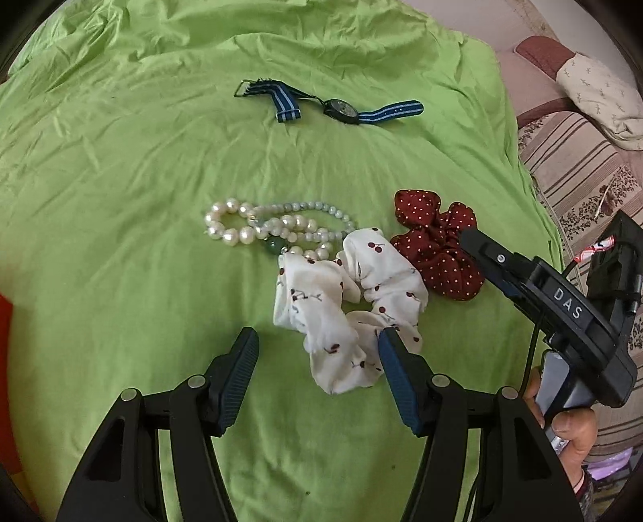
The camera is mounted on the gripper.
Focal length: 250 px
The camera sees the point at (390, 82) at a depth of 28.5 centimeters.
The point at (278, 211) is at a depth of 15.1 centimeters.
Looking at the point at (465, 386) and the point at (448, 400), the one further back is the point at (465, 386).
In camera coordinates, the point at (225, 295) has a depth of 11.8 centimeters.
The point at (465, 308) and the point at (272, 414) differ in depth, and the closer of them is the point at (272, 414).
The distance from the point at (225, 295) to the point at (448, 400) is 10.8 centimeters.
